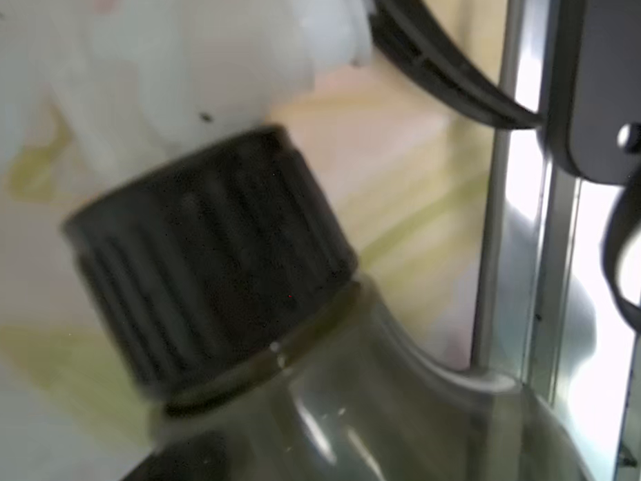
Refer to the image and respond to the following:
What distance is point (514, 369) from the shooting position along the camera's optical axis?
107 mm

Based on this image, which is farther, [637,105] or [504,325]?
[504,325]

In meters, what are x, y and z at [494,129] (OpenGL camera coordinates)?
(0.037, 0.022, -0.093)

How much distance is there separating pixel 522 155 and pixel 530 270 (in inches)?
1.00

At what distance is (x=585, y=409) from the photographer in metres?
0.109

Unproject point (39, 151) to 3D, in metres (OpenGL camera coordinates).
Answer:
(-0.050, 0.017, -0.101)

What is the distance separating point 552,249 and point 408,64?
0.052 m

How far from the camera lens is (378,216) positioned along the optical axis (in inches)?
3.93

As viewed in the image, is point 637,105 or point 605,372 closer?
point 637,105

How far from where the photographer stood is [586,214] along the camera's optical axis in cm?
9.5

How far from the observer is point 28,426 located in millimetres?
116

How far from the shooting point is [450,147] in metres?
0.095

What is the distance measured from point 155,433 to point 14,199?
49 mm

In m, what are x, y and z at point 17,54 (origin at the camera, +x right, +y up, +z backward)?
(-0.053, 0.032, -0.096)

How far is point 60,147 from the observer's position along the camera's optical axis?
3.96 inches

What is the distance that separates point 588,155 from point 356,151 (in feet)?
0.158

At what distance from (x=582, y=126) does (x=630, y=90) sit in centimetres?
1.2

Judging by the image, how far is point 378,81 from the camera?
0.092 meters

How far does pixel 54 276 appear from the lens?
10.7 cm
